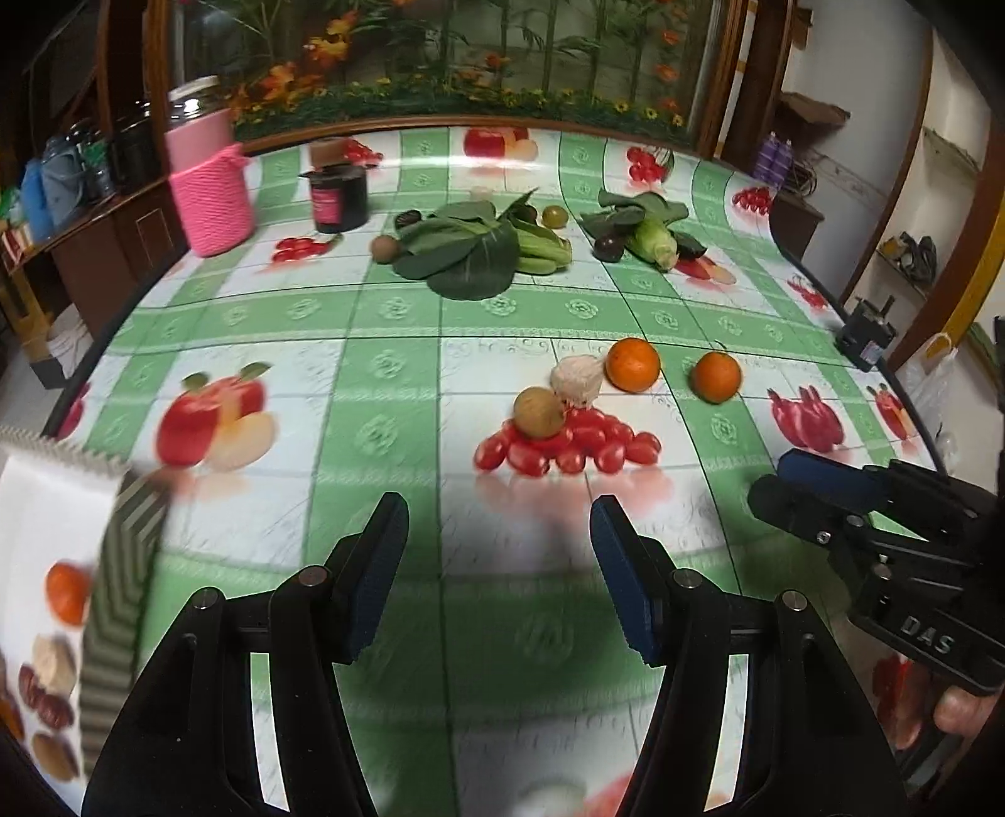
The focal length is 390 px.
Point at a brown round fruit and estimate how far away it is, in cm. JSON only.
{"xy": [537, 412], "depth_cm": 17.7}
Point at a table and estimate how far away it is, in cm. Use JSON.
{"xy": [302, 352], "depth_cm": 21.2}
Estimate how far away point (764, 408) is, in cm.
22.1
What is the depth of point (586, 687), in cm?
11.6
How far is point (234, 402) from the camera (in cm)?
18.4
